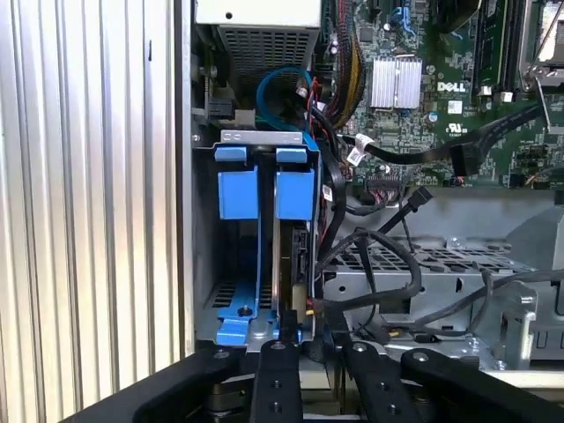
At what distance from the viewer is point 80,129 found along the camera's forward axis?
0.33m

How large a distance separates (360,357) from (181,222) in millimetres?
113

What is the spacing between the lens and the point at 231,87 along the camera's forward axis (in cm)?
23.3

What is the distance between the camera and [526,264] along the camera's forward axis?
0.934 feet

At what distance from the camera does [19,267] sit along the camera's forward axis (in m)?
0.35

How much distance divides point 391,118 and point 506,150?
0.12 metres

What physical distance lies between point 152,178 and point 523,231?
33.8cm

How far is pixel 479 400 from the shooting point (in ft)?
0.29

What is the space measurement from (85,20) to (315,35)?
0.26 m

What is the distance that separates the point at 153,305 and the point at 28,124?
21.2 centimetres

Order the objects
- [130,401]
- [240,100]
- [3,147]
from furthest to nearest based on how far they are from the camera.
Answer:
[3,147] → [240,100] → [130,401]

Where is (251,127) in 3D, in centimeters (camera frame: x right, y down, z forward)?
(-2.1, -6.0, 23.9)

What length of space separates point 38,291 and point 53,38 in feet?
0.81

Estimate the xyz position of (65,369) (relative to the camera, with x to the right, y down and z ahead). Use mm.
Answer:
(-225, 160, 358)

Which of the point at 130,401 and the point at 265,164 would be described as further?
the point at 265,164

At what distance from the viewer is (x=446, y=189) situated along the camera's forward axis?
345 mm

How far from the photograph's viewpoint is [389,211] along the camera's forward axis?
34.1cm

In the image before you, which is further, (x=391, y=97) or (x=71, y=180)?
(x=71, y=180)

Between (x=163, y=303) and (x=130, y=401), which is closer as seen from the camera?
(x=130, y=401)

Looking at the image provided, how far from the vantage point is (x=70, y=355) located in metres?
0.36

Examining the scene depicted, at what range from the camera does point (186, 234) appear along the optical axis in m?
0.18

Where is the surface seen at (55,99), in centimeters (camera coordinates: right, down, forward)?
(-21.5, -11.0, 32.7)

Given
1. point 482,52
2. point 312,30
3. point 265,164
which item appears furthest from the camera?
point 482,52
